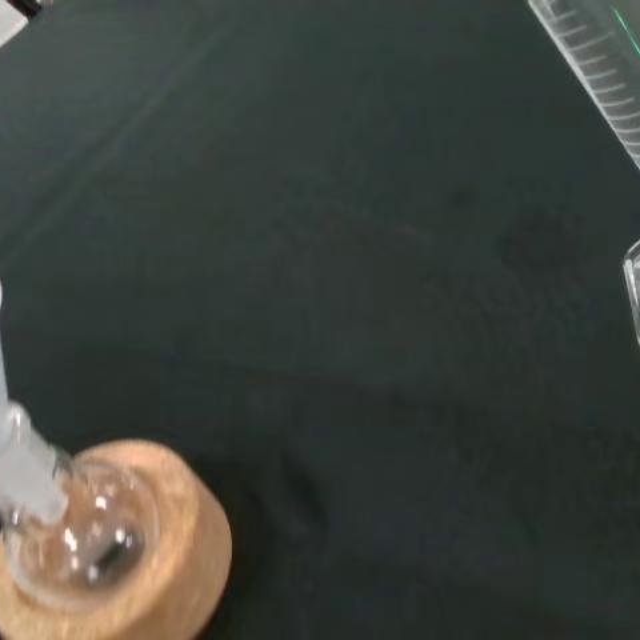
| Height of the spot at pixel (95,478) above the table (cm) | 5.1 |
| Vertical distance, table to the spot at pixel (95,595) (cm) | 3.5 |
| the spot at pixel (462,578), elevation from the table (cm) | 0.0 |
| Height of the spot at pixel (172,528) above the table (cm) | 3.5 |
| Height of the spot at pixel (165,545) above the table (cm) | 3.4 |
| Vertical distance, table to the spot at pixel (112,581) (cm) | 3.5 |
